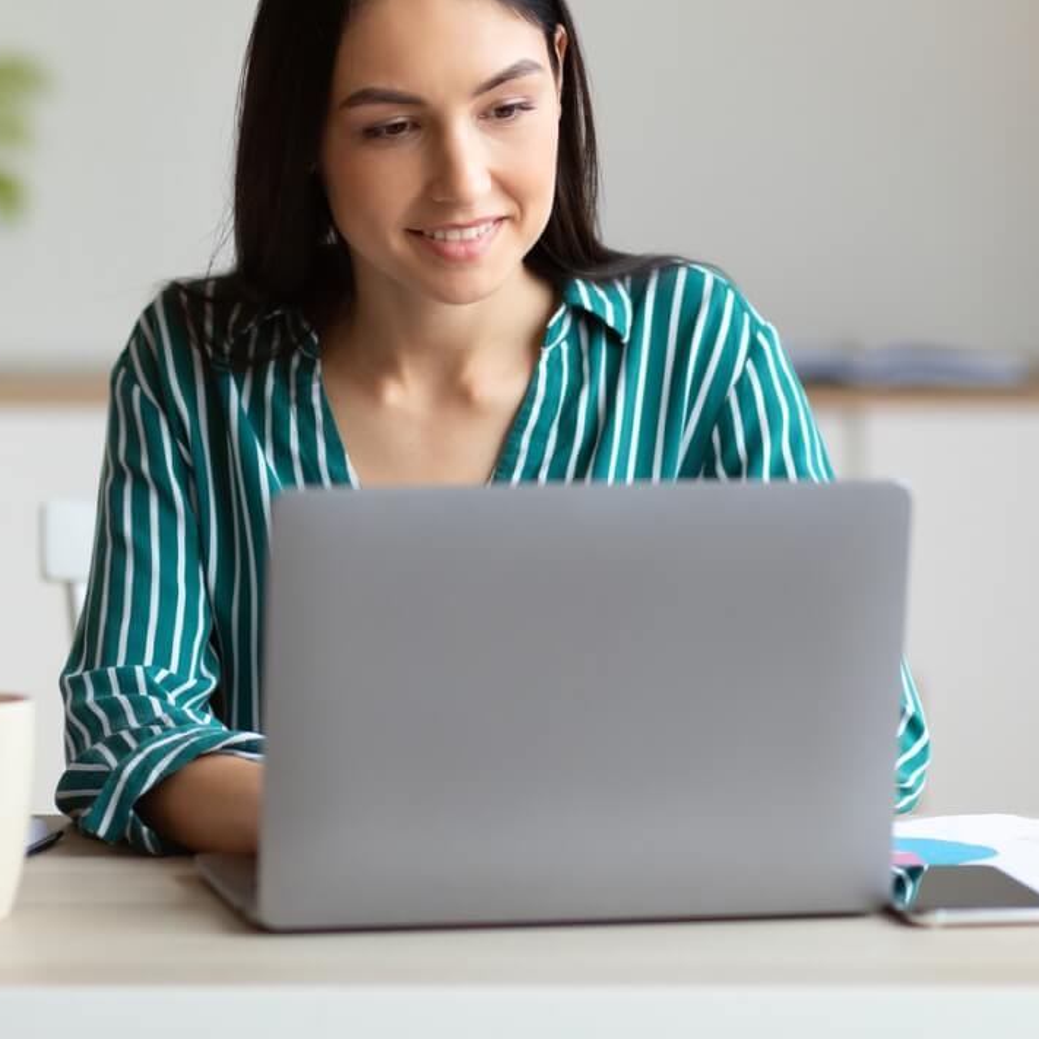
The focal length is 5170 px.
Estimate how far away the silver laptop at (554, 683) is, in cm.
268.5
